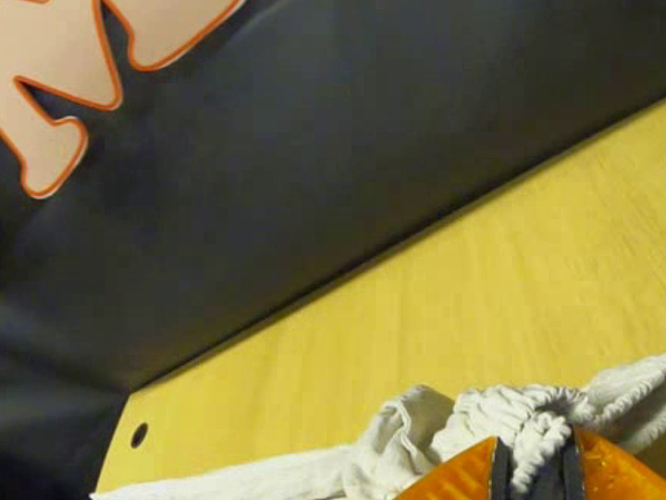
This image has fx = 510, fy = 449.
For point (356, 368) versus point (198, 195), the deeper object is point (198, 195).
The estimated depth of point (504, 499) from the camera is 0.10 m.
For point (464, 229) versus point (190, 310), the deeper object is point (190, 310).
In this image, the depth of point (156, 33) is roughly 0.44 m.
Measured from the camera, point (176, 5) is 0.43 m away.
